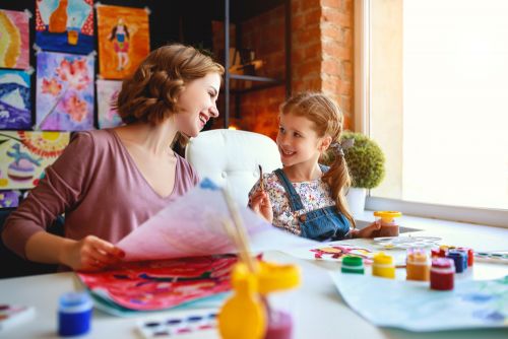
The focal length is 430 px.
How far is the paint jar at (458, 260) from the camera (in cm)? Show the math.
Edges: (457, 248), (457, 273)
Actual size ~ 4.8 cm
Apparent size = 273 - 248 = 25 px
Distance = focal length * actual size / apparent size = 430 * 4.8 / 25 = 82.6 cm
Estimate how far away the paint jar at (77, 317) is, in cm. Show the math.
Edges: (75, 291), (75, 336)
Actual size ~ 5.1 cm
Apparent size = 336 - 291 = 45 px
Distance = focal length * actual size / apparent size = 430 * 5.1 / 45 = 48.7 cm
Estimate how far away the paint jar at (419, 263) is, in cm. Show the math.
Edges: (417, 249), (417, 281)
Actual size ~ 5.5 cm
Apparent size = 281 - 249 = 32 px
Distance = focal length * actual size / apparent size = 430 * 5.5 / 32 = 73.9 cm
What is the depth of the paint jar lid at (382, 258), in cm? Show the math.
Edges: (372, 258), (393, 258)
Actual size ~ 3.6 cm
Apparent size = 393 - 372 = 21 px
Distance = focal length * actual size / apparent size = 430 * 3.6 / 21 = 73.7 cm
